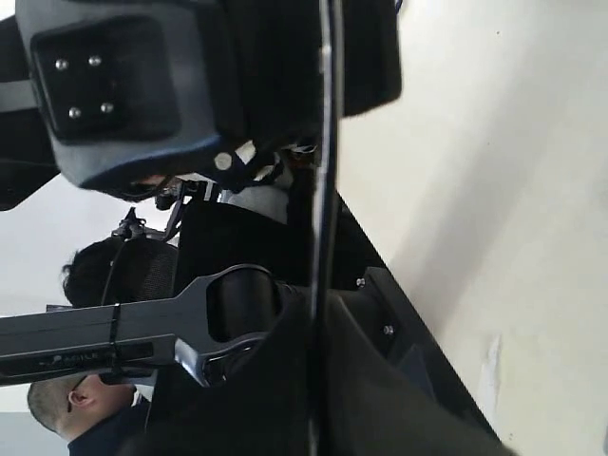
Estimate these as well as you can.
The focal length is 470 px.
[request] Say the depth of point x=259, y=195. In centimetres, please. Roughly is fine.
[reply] 121 cm from the camera.
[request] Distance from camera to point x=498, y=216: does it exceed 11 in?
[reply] yep
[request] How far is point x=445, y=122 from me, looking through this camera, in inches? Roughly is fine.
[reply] 17 in or so.
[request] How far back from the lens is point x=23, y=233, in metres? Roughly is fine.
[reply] It's 2.95 m away.
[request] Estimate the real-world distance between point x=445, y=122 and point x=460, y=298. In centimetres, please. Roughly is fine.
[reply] approx 17 cm
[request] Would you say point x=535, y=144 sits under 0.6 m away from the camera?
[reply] yep
